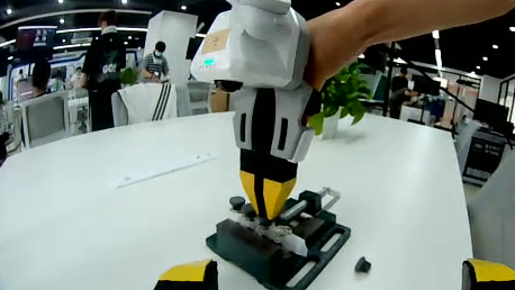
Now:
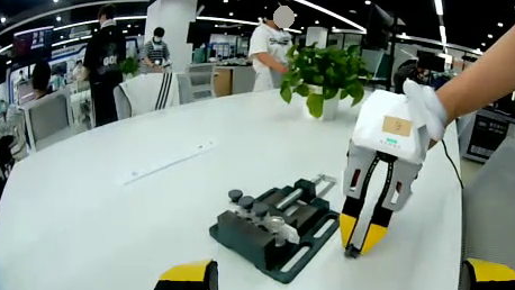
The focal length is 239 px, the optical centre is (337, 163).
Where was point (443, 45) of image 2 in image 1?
[438, 69]
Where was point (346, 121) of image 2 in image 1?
[346, 140]
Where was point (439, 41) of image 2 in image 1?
[434, 64]
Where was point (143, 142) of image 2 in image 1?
[139, 149]
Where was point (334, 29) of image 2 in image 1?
hidden
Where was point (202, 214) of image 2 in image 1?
[198, 222]
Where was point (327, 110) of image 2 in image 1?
[327, 128]
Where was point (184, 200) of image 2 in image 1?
[180, 208]
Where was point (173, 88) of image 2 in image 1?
[171, 100]
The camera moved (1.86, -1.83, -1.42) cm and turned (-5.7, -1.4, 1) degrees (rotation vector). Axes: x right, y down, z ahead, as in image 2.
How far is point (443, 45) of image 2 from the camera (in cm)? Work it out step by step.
Match in image 1: (438, 69)
Lens distortion: too large to triangulate
Depth: about 519.5 cm
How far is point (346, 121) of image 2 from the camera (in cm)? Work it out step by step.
Match in image 1: (346, 140)
Lens distortion: small
Corrected for the turn = (346, 140) rotated by (5.7, 1.4, -1) degrees = (351, 115)
Parallax in y = 115 - 121 = -6 px, too small to triangulate
Depth: about 91.4 cm
